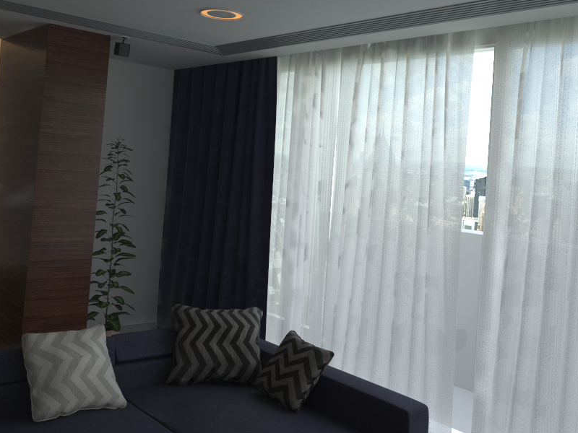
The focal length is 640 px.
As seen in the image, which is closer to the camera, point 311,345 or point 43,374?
point 43,374

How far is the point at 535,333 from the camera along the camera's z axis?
11.4 ft

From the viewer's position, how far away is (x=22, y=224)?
4546 millimetres

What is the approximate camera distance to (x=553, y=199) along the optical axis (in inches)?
129

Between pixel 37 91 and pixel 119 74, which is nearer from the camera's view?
pixel 37 91

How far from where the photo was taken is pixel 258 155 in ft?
16.9

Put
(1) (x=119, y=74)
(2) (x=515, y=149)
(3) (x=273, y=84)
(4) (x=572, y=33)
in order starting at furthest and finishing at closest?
1. (1) (x=119, y=74)
2. (3) (x=273, y=84)
3. (2) (x=515, y=149)
4. (4) (x=572, y=33)

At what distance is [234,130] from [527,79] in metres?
2.71

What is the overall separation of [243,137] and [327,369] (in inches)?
87.7

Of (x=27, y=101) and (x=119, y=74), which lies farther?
(x=119, y=74)

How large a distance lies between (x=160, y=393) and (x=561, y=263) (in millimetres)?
2342

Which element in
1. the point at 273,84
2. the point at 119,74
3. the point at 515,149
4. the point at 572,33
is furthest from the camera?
the point at 119,74

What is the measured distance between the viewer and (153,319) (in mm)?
6319

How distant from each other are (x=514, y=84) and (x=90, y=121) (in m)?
2.91

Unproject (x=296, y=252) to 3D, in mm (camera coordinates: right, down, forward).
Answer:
(59, 276, 4969)

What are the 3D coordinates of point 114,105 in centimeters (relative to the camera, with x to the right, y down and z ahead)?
(-160, -102, 579)

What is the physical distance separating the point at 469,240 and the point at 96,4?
2640mm

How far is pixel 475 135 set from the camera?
12.6 ft

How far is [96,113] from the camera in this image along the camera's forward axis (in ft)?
15.1

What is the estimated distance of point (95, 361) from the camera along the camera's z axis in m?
3.55

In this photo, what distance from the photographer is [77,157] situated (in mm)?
4558

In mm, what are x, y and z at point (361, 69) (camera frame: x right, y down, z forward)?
(506, -1021, 4357)

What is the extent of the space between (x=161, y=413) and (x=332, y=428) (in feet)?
3.04
